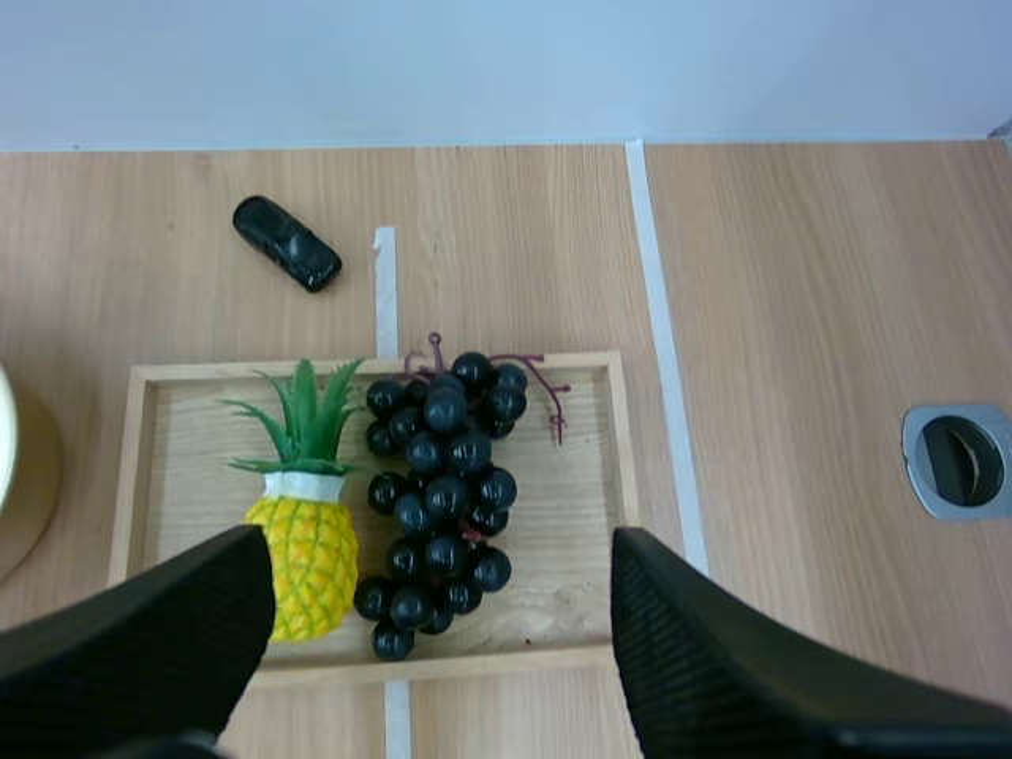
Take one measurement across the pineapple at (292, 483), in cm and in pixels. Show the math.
True size ~ 11.5 cm
Endpoints: (292, 378), (292, 641)
Size in the image = 641 - 378 = 263 px
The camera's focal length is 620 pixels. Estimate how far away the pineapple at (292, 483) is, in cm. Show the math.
Depth = focal length * true size / size in the image = 620 * 11.5 / 263 = 27.1 cm
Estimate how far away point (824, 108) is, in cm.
38.6
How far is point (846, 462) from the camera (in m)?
0.358
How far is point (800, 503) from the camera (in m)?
0.350
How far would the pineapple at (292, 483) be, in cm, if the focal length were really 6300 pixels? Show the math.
Depth = focal length * true size / size in the image = 6300 * 11.5 / 263 = 275.5 cm
